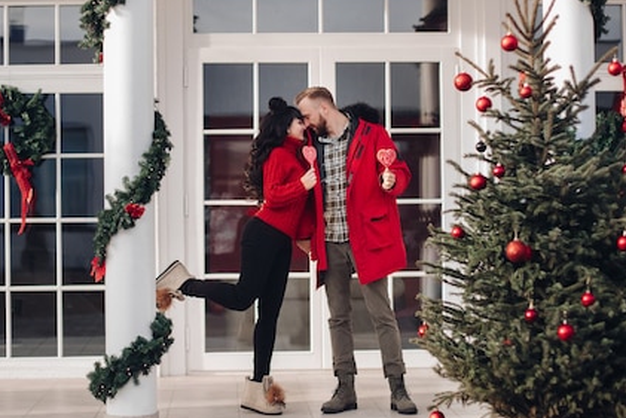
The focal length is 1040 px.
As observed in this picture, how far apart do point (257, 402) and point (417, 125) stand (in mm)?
2323

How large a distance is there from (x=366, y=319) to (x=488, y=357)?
2906mm

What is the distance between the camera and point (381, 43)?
22.3 ft

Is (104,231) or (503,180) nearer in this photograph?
(503,180)

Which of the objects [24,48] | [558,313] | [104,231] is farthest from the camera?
[24,48]

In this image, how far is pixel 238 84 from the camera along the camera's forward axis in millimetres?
6752

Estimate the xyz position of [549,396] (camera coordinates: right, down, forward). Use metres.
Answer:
(0.85, 0.67, 3.82)

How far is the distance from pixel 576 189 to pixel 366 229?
1654 millimetres

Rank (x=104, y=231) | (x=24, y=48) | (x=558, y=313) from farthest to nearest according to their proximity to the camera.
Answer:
(x=24, y=48) → (x=104, y=231) → (x=558, y=313)

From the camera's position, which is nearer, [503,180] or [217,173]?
[503,180]

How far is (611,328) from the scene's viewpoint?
3838 millimetres

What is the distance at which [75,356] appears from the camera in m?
6.76

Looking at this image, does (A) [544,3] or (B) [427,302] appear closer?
(B) [427,302]

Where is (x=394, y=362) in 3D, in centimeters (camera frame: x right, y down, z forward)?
(42, 80, 546)

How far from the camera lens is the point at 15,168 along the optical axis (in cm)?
636

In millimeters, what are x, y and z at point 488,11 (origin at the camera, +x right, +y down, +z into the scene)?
(1134, -1280, 6759)

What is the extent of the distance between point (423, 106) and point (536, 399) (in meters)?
3.30

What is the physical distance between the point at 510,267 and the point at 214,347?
3.20 metres

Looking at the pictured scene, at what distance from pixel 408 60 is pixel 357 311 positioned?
1.68m

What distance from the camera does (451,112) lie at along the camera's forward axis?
685 centimetres

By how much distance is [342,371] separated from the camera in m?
5.52

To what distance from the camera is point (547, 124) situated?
158 inches

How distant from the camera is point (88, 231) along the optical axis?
6763mm
